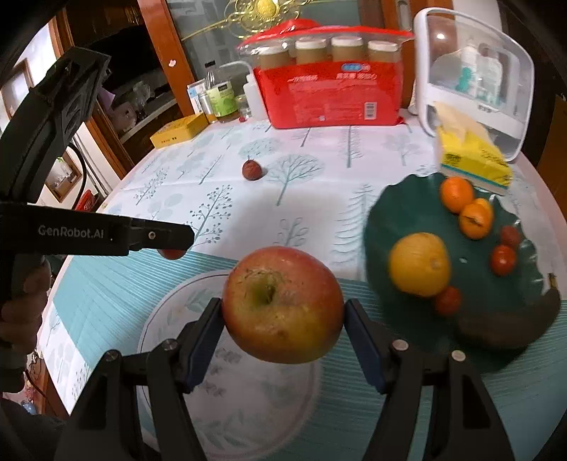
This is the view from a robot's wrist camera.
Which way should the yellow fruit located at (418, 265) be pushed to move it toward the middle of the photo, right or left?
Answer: left
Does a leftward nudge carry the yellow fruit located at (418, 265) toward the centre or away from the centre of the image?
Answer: toward the centre
